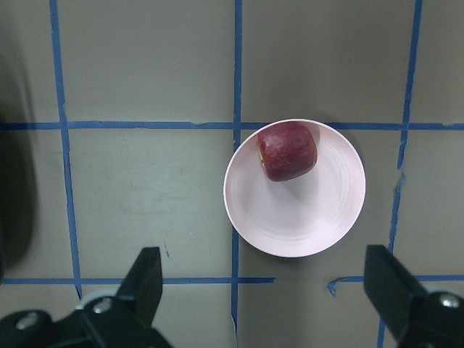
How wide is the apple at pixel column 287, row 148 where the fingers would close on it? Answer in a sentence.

The real width of the apple at pixel column 287, row 148 is roughly 6.8 cm.

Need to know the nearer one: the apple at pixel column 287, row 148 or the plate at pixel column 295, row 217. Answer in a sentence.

From the camera's viewpoint, the closer of the apple at pixel column 287, row 148 and the plate at pixel column 295, row 217 is the apple.

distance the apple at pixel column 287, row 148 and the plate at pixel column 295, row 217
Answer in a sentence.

The direct distance between the apple at pixel column 287, row 148 and the plate at pixel column 295, row 217 works out to 13.9 cm.

